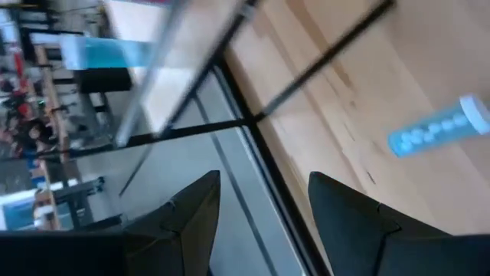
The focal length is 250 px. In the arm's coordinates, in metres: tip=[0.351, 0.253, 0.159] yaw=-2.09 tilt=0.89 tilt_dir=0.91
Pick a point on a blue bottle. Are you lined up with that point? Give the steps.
Blue bottle: pixel (460, 122)
Spot straight below the gripper: (403, 134)
Gap right in the image ≈ 0.038 m
Gap up in the image ≈ 0.017 m
Image right, in the arm's axes = (cos(yaw), sin(yaw)) = (cos(-2.09), sin(-2.09)) = (-0.496, -0.868)
Image up, in the arm's axes = (-sin(yaw), cos(yaw)) = (0.868, -0.496)
Move = gap right × image right + gap up × image up = 0.038 × (-0.496, -0.868) + 0.017 × (0.868, -0.496) = (-0.004, -0.041) m
Goal = tip + move = (0.351, 0.253) + (-0.004, -0.041) = (0.347, 0.212) m
Length of the move = √((-0.004)² + (-0.041)²) = 0.041 m
Lined up (within 0.02 m)? 0.041 ≥ 0.02, so no
